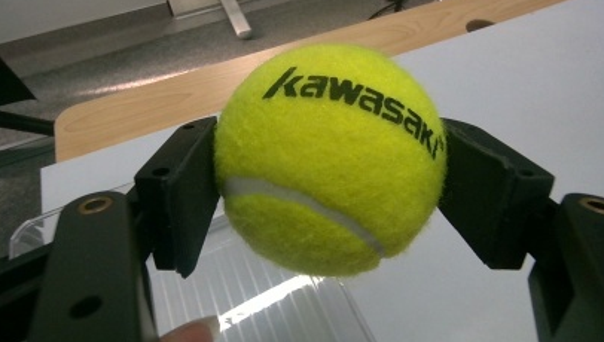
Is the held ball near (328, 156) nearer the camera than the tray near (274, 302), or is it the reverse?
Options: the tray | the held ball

the held ball

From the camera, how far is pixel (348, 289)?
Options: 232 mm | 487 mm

232 mm

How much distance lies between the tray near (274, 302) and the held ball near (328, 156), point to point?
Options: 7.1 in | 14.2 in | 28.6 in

7.1 in

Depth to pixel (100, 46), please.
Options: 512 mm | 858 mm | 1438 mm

1438 mm

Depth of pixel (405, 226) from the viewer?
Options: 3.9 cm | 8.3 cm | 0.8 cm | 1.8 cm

8.3 cm

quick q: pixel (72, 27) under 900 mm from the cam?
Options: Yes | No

No

